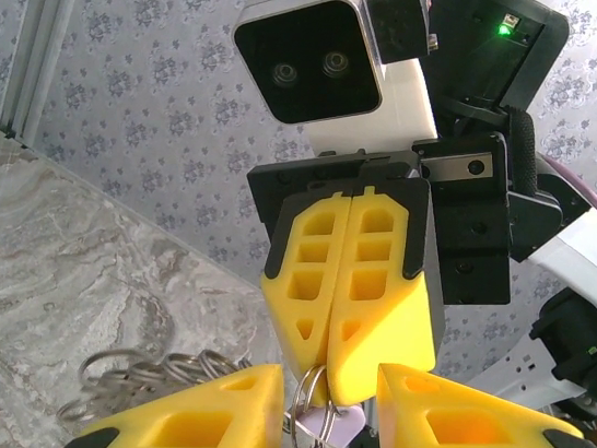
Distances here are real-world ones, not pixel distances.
Straight-line distance, the spot at 517,190 to the spot at 404,236: 0.129 metres.
Along the camera's viewing axis, the spot at 517,190 is 0.222 metres out.
Measured from the camera, the spot at 232,92 is 0.698 metres away.
In the real scene, the spot at 180,400 and the spot at 318,31 are separated by 0.110 metres, point to point.
